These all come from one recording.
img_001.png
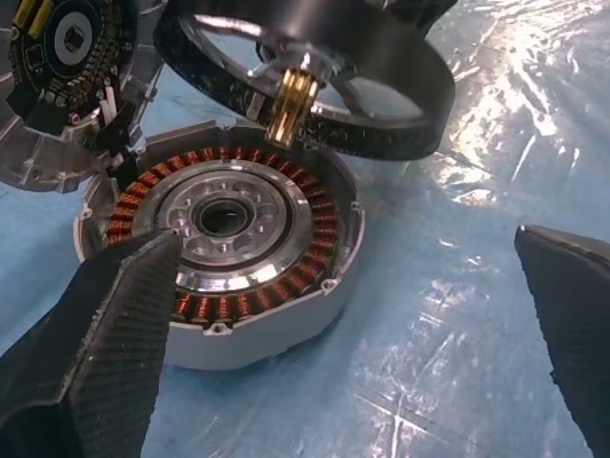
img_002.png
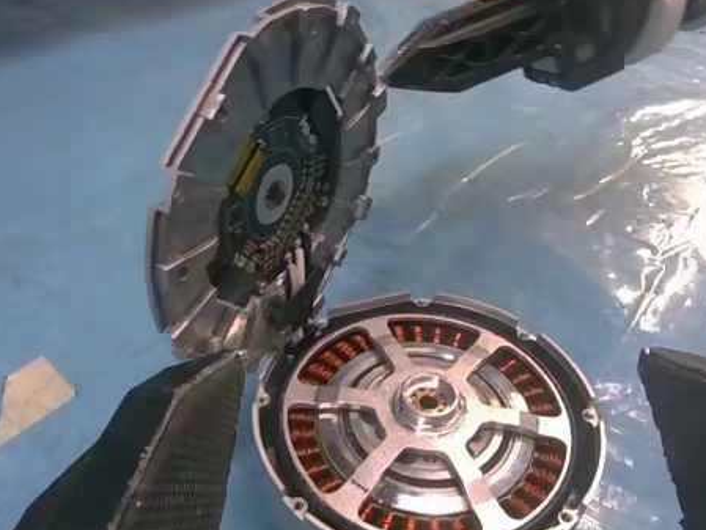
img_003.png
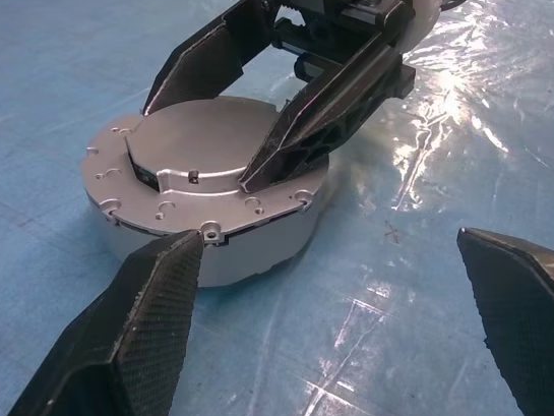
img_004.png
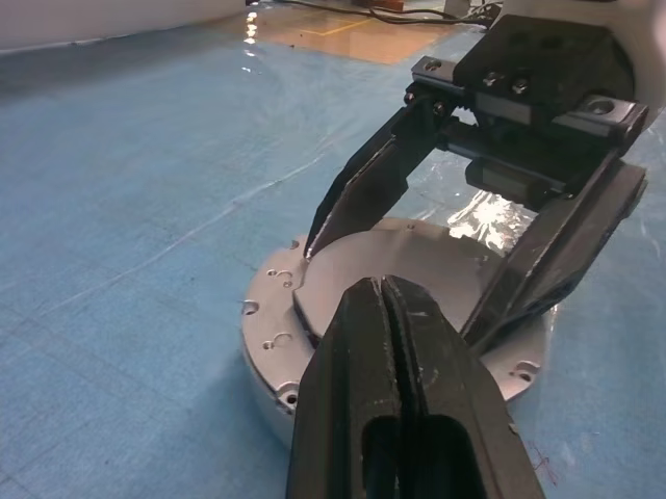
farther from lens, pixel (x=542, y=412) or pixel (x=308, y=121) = pixel (x=308, y=121)
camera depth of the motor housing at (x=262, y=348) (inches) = 4.5
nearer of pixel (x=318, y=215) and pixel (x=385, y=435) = pixel (x=385, y=435)
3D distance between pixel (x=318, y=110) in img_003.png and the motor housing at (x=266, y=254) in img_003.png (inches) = 2.0
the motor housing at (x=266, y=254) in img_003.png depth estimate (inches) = 5.4
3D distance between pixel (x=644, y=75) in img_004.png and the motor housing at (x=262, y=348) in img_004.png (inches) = 5.6
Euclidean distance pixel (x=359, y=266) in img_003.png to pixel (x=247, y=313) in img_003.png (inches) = 2.0
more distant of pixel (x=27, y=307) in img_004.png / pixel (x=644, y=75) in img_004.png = pixel (x=27, y=307) in img_004.png
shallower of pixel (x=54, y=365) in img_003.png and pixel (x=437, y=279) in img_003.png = pixel (x=54, y=365) in img_003.png
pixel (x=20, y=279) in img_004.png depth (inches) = 7.0
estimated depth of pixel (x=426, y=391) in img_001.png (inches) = 6.5
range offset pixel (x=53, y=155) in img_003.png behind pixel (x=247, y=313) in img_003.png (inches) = 2.3
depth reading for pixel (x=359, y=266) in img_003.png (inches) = 6.6
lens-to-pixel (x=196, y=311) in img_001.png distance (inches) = 5.9
